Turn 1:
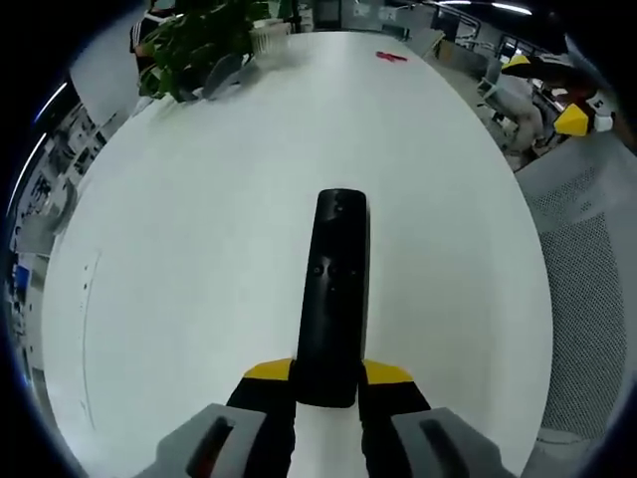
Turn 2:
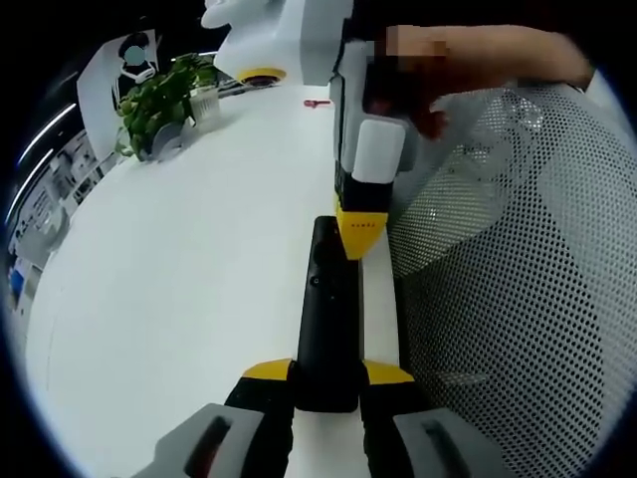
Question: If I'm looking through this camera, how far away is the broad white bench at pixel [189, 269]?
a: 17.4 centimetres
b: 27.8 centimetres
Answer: a

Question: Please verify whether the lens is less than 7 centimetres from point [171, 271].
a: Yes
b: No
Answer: b

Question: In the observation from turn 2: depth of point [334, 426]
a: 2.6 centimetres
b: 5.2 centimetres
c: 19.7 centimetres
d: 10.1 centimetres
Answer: d

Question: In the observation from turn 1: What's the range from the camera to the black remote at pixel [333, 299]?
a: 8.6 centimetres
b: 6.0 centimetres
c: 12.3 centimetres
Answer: c

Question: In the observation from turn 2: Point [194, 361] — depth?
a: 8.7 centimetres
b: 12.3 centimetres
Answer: b

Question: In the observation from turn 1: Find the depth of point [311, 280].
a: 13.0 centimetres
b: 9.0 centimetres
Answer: a

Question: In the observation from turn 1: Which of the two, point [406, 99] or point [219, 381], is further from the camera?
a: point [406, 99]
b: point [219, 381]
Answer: a

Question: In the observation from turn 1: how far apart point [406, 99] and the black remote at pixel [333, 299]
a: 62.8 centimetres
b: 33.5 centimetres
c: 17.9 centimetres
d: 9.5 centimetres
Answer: b

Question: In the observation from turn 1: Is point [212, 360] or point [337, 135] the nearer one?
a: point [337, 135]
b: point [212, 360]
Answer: b

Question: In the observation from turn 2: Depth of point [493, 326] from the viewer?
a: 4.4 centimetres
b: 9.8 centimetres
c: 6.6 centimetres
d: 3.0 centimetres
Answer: b

